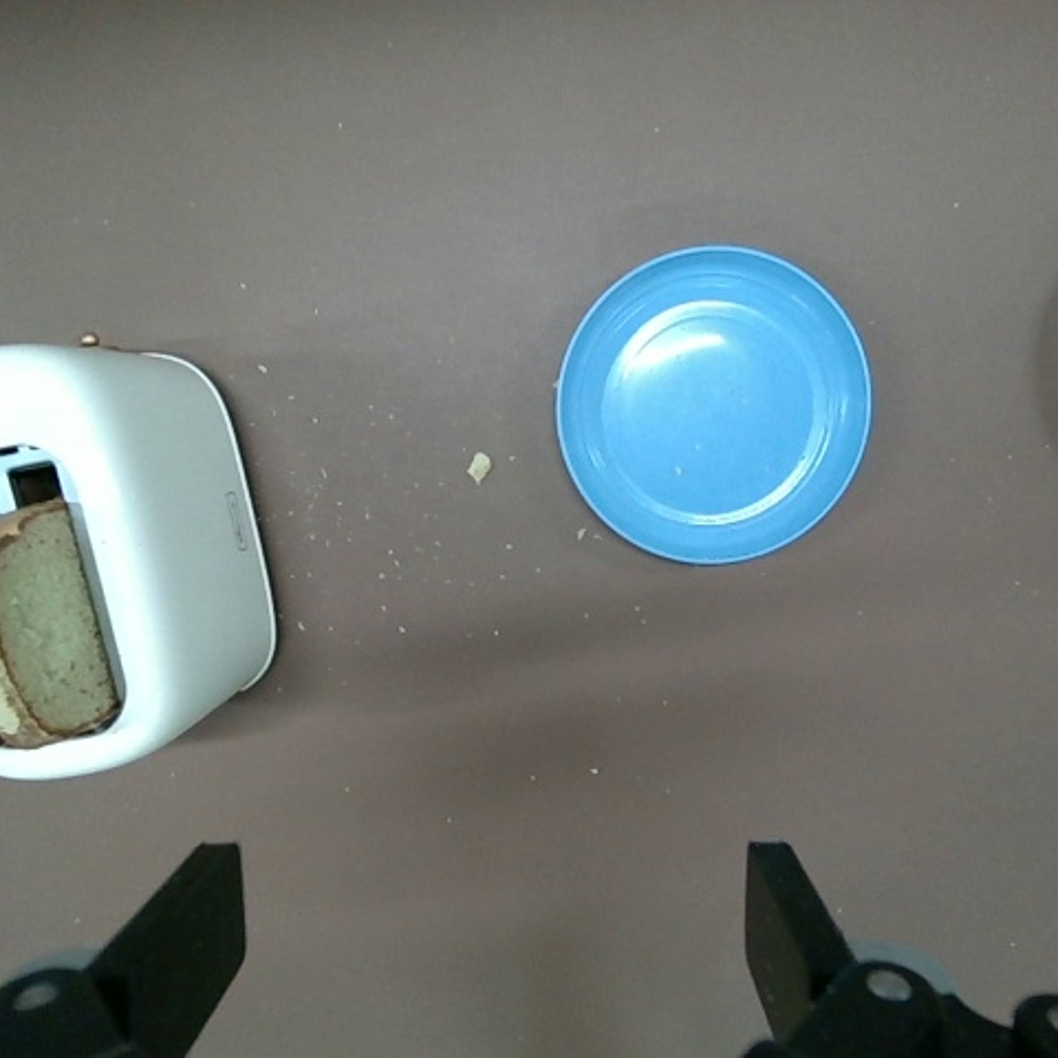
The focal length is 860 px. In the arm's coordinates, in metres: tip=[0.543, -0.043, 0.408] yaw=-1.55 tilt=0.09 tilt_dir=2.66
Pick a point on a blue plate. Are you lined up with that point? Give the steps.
Blue plate: pixel (713, 380)
Spot straight below the gripper: (562, 529)
Error right in the image ≈ 0.099 m
Error up in the image ≈ 0.096 m
Image right, in the arm's axes = (cos(yaw), sin(yaw)) = (cos(-1.55), sin(-1.55)) = (0.021, -1.000)
Image up, in the arm's axes = (-sin(yaw), cos(yaw)) = (1.000, 0.021)
Move = error right × image right + error up × image up = 0.099 × (0.021, -1.000) + 0.096 × (1.000, 0.021) = (0.098, -0.097) m
Target = tip + move = (0.543, -0.043) + (0.098, -0.097) = (0.641, -0.140) m
Length of the move = √(0.098² + (-0.097)²) = 0.138 m
Lined up (within 0.02 m)? 0.138 ≥ 0.02, so no
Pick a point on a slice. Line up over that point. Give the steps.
Slice: pixel (27, 633)
Spot straight below the gripper: (562, 529)
Error right in the image ≈ -0.233 m
Error up in the image ≈ -0.012 m
Image right, in the arm's axes = (cos(yaw), sin(yaw)) = (cos(-1.55), sin(-1.55)) = (0.021, -1.000)
Image up, in the arm's axes = (-sin(yaw), cos(yaw)) = (1.000, 0.021)
Move = error right × image right + error up × image up = -0.233 × (0.021, -1.000) + (-0.012) × (1.000, 0.021) = (-0.017, 0.233) m
Target = tip + move = (0.543, -0.043) + (-0.017, 0.233) = (0.526, 0.190) m
Length of the move = √((-0.017)² + 0.233²) = 0.234 m
Already lined up (within 0.02 m)? 0.234 ≥ 0.02, so no
